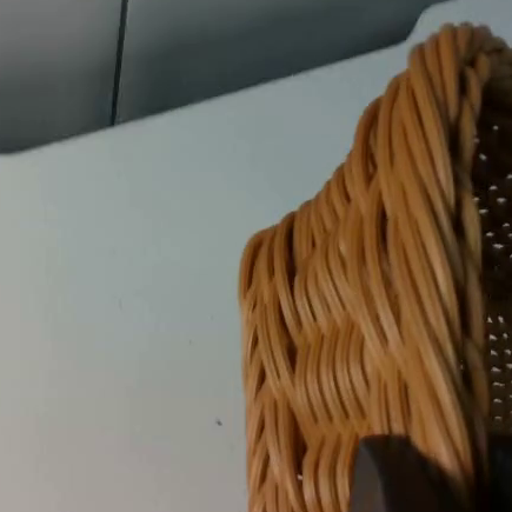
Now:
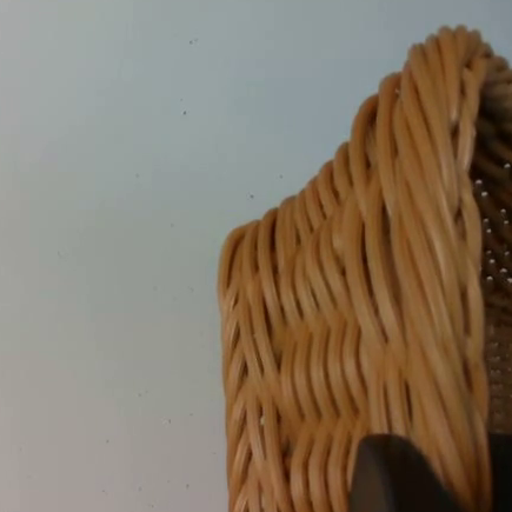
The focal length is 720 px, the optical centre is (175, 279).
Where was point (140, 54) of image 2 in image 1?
[78, 256]
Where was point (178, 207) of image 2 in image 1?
[136, 360]
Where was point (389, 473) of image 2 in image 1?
on the gripper
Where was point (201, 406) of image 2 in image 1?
[192, 508]
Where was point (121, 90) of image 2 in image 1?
[70, 290]
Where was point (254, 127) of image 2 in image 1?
[183, 269]
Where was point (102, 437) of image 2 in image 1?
out of view
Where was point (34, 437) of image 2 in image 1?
out of view
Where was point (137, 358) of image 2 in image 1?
[131, 489]
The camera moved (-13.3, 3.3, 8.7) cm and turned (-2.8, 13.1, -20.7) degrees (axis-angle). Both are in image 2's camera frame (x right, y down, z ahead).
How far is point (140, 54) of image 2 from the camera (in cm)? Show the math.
Same point in image 1: (78, 256)
Lens distortion: small
With the camera's turn undone = (78, 256) rotated by (2.8, -13.1, 20.7) degrees = (-73, 153)
Disparity in x = -73 - 140 = -213 px
Pixels from centre = -73 - 175 = -248 px
Depth = (focal length * move right - pixels from centre * move ahead) / disparity = (720 * (-13.3) - (-248) * 8.7) / (-213) = (-9576 - (-2157.6)) / (-213) = -7418.4 / (-213) = 34.8 cm
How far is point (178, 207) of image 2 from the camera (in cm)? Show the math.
Same point in image 1: (136, 360)
Lens distortion: small
With the camera's turn undone = (136, 360) rotated by (2.8, -13.1, 20.7) degrees = (-51, 278)
Disparity in x = -51 - 178 = -229 px
Pixels from centre = -51 - 175 = -226 px
Depth = (focal length * move right - pixels from centre * move ahead) / disparity = (720 * (-13.3) - (-226) * 8.7) / (-229) = (-9576 - (-1966.2)) / (-229) = -7609.8 / (-229) = 33.2 cm
